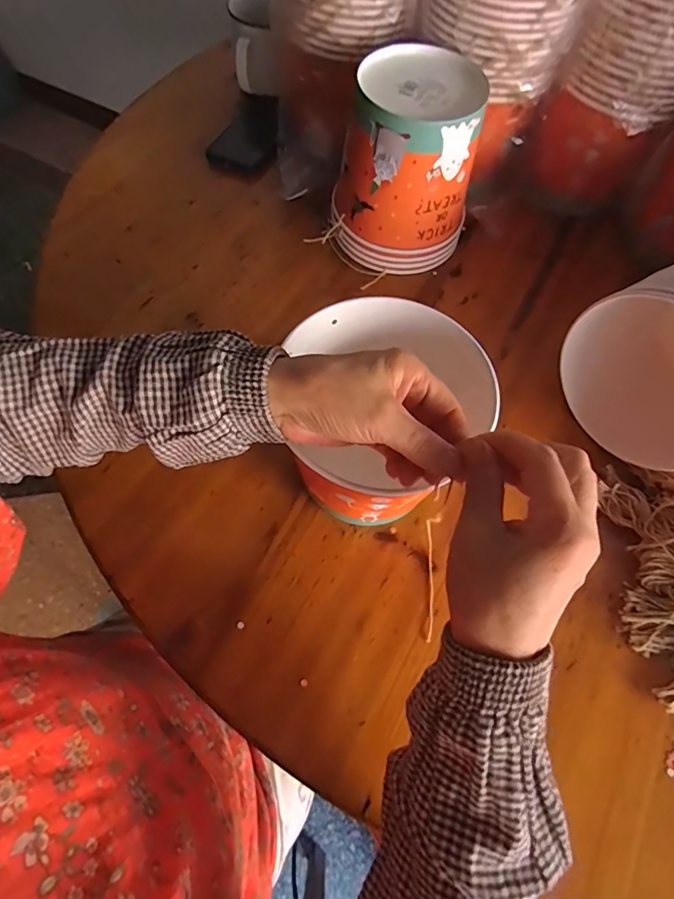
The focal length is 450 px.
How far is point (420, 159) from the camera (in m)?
0.439
